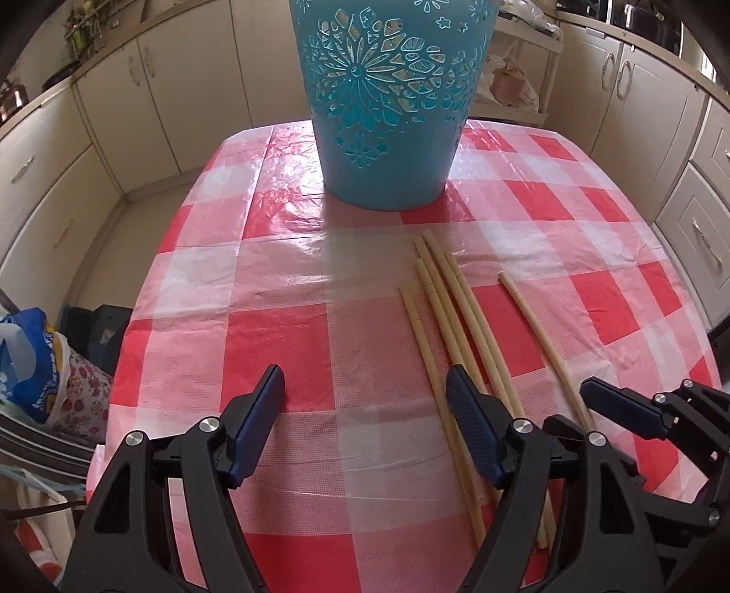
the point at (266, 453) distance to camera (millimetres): 104
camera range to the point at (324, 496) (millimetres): 94
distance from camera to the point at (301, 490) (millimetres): 95
